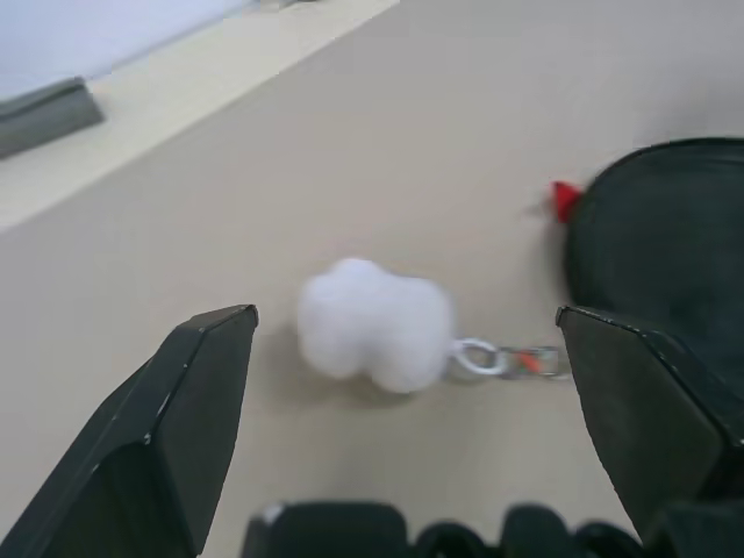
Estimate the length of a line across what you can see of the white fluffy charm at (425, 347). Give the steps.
Real size ≈ 4.9 cm
Endpoints: (415, 391), (440, 287)
Size in pixels = √((440 - 415)² + (391 - 287)²) = 107 px
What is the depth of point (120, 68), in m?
0.43
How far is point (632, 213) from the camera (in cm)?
24.5
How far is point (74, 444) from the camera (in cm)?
5.9
